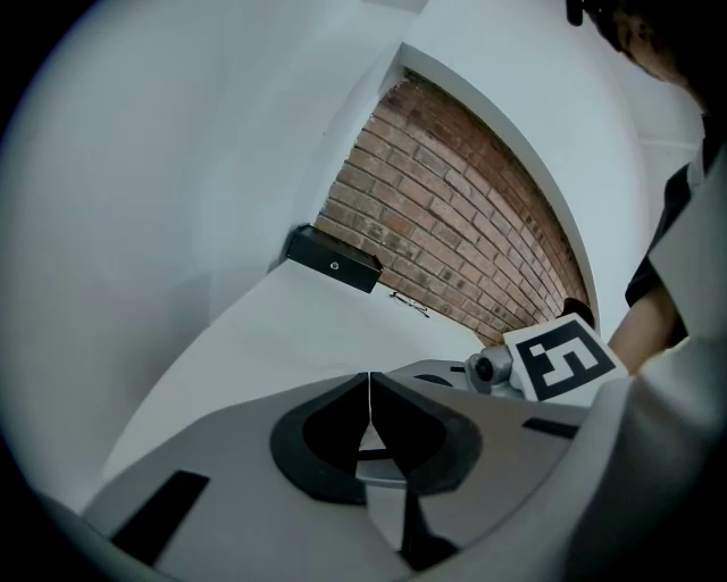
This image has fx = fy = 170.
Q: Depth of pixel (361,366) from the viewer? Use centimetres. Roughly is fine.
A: About 24 cm from the camera.
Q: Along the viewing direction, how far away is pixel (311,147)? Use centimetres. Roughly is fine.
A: I'd estimate 27 cm.
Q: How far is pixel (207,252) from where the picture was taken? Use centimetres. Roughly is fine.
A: I'd say 31 cm.
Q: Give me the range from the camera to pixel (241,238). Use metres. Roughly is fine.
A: It's roughly 0.33 m from the lens.
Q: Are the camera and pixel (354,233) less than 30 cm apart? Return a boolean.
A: False
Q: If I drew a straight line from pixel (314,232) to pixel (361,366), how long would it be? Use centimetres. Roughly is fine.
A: Approximately 38 cm.
